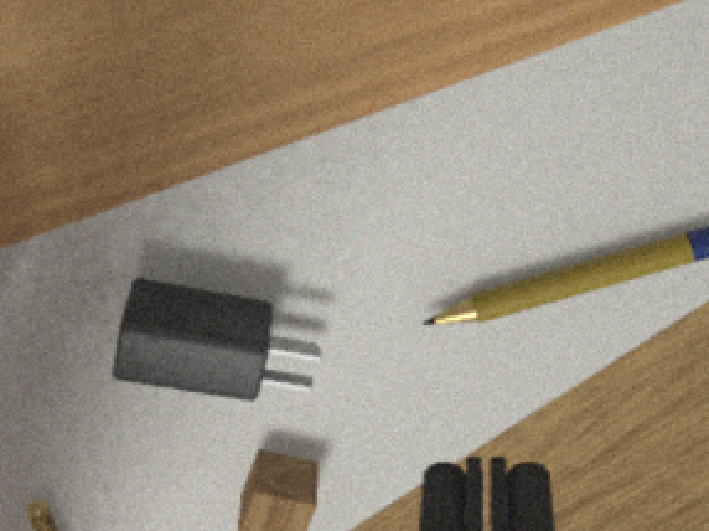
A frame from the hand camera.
Q1. From where this photo was taken, how far away is the cube at pixel (278, 499) (cm)? Tell me briefly.
A1. The camera is 39.3 cm from the cube at pixel (278, 499).

Q2. Camera-to-pen at pixel (583, 276) range (cm)? Tell me briefly.
A2. Maybe 36.3 cm.

Q3. Determine whether the spot at pixel (380, 294) is positioned farther from the camera than the spot at pixel (415, 8). Reply YES or NO.
A3. YES

Q4. Distance of the charger at pixel (202, 343) relative to the pen at pixel (583, 276) (cm)? Tell me briefly.
A4. Estimated: 12.9 cm.

Q5. how about the charger at pixel (202, 343), is it farther than 16 cm from the camera
Reply YES or NO.
A5. YES

Q6. What's the camera's distance to the spot at pixel (204, 356) (cm)? Tell me briefly.
A6. Its depth is about 35.2 cm.

Q7. From this vantage point, how far off is the spot at pixel (487, 373) (cm)? Tell me briefly.
A7. 39.5 cm from the camera.

